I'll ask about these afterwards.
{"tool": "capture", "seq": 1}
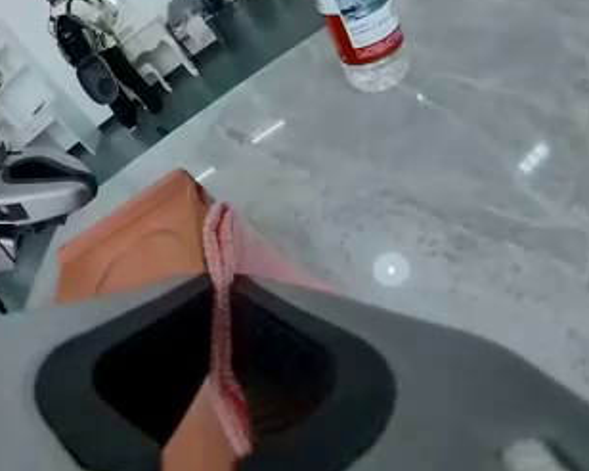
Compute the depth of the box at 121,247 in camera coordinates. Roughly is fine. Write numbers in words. eighteen centimetres
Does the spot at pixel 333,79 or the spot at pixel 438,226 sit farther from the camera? the spot at pixel 333,79
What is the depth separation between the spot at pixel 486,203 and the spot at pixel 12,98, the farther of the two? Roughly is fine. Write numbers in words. one hundred eighty-one centimetres
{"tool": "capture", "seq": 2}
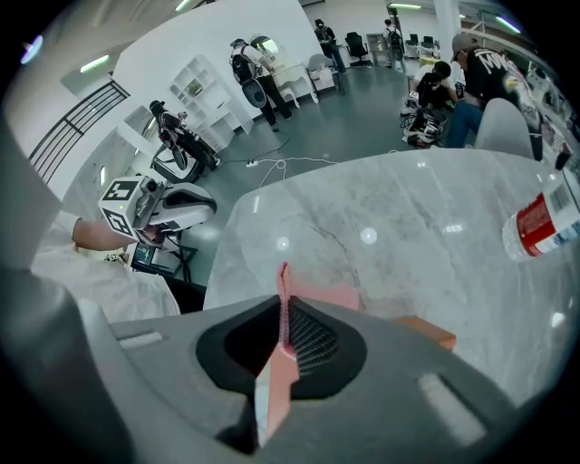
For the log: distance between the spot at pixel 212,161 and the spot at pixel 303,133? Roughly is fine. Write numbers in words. one hundred seventy-seven centimetres
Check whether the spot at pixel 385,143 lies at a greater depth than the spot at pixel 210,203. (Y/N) Y
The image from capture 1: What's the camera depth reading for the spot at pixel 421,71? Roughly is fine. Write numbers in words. twenty-four centimetres
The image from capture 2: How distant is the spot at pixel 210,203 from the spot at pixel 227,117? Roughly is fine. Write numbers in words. three hundred thirty-six centimetres
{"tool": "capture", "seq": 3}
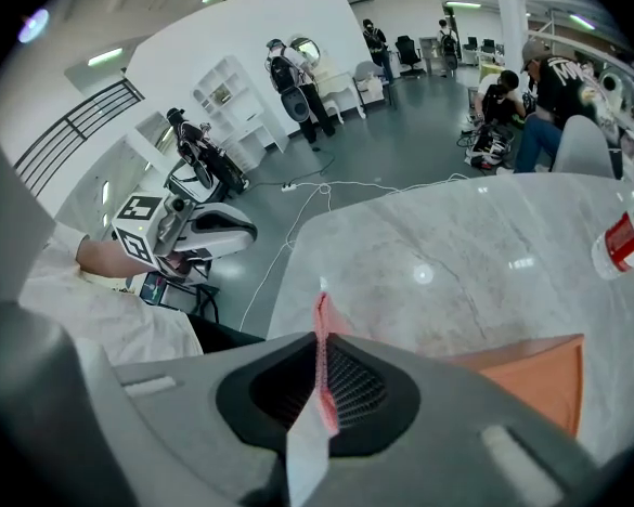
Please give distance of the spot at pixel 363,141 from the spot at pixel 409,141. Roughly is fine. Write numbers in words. fifty-five centimetres
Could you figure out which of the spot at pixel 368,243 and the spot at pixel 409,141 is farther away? the spot at pixel 409,141
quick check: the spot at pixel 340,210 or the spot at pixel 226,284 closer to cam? the spot at pixel 340,210
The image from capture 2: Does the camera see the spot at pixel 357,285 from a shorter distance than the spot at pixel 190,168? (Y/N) Y
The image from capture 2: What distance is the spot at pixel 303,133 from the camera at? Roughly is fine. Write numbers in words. one hundred sixty centimetres
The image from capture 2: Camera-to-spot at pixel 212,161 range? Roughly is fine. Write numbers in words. two hundred twenty-eight centimetres
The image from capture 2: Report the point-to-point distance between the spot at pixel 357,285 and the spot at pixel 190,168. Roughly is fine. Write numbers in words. three hundred forty-four centimetres
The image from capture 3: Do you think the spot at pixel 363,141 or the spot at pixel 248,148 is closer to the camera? the spot at pixel 363,141
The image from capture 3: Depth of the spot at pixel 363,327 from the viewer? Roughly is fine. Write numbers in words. nineteen centimetres
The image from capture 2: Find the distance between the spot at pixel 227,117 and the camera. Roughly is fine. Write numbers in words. two hundred thirty-two centimetres
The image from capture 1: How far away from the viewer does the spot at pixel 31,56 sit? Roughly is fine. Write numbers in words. one hundred eighty-two centimetres
